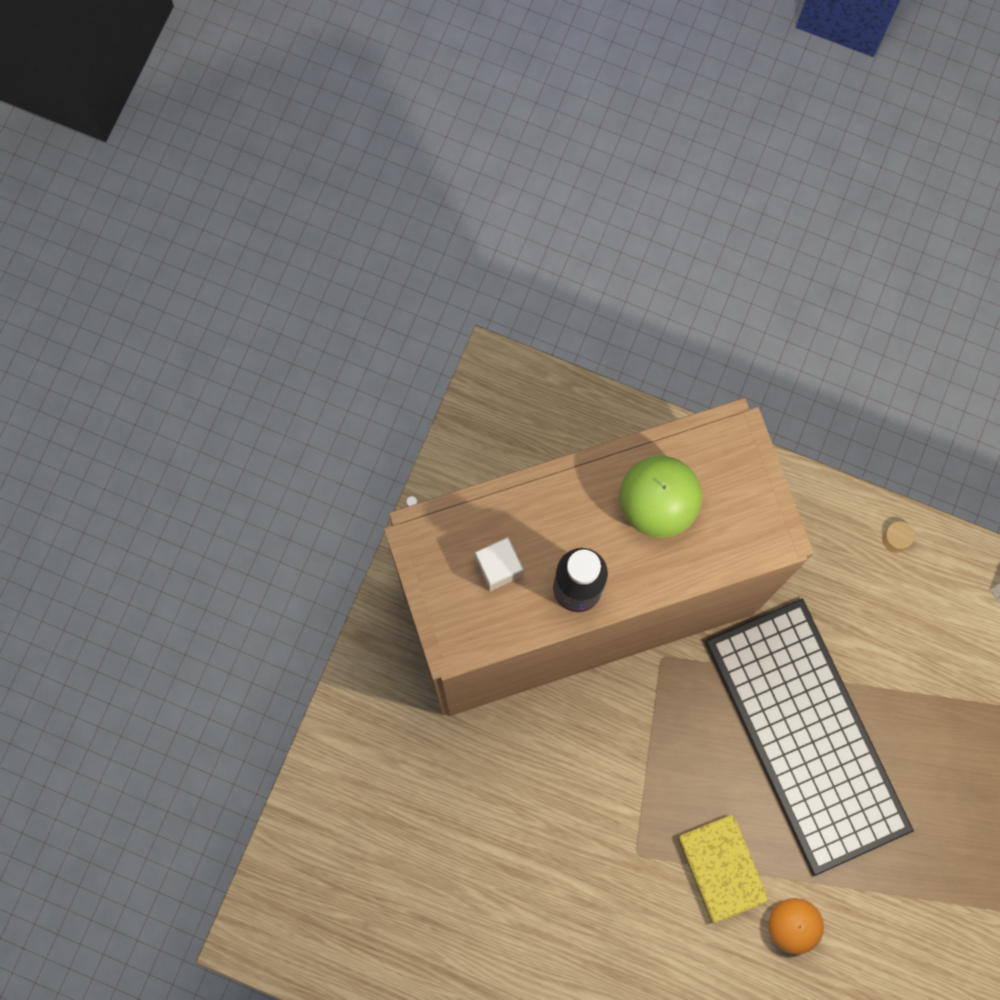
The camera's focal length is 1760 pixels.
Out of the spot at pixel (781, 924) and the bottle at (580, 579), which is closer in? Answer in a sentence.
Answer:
Comparing how far the spot at pixel (781, 924) and the bottle at (580, 579) are from the camera, the nearer is the bottle at (580, 579).
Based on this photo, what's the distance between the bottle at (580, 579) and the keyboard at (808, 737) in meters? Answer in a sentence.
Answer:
As the crow flies, the bottle at (580, 579) to the keyboard at (808, 737) is 0.57 m.
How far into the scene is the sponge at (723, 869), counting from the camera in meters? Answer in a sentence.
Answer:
Looking through the camera, the sponge at (723, 869) is about 2.03 m away.
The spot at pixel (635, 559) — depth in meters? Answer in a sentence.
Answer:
The camera sees the spot at pixel (635, 559) at a depth of 1.76 m.
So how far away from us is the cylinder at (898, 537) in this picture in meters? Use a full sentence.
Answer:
The distance from the camera to the cylinder at (898, 537) comes out to 2.12 m.
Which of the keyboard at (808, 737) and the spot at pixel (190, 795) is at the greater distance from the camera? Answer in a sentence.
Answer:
Seen from the camera, of the keyboard at (808, 737) and the spot at pixel (190, 795) the further one is the spot at pixel (190, 795).
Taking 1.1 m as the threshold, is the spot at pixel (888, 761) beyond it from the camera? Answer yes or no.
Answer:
yes
